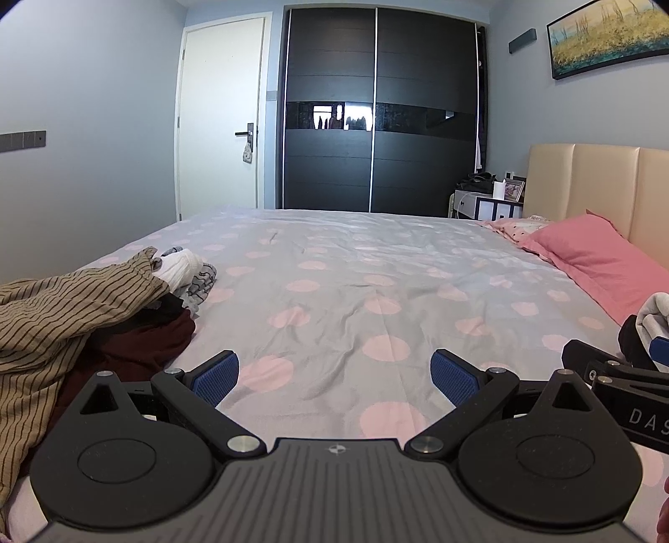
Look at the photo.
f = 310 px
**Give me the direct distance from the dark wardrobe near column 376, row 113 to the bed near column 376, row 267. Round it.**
approx. 199 centimetres

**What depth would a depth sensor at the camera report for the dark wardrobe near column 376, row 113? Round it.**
approx. 227 centimetres

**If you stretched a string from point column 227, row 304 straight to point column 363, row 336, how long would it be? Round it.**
approx. 25 centimetres

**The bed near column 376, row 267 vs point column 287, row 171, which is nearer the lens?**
the bed near column 376, row 267

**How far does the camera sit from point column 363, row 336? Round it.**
approx. 48 centimetres

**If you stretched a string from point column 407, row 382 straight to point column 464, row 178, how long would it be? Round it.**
approx. 246 centimetres

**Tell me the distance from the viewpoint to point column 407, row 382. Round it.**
approx. 37 centimetres

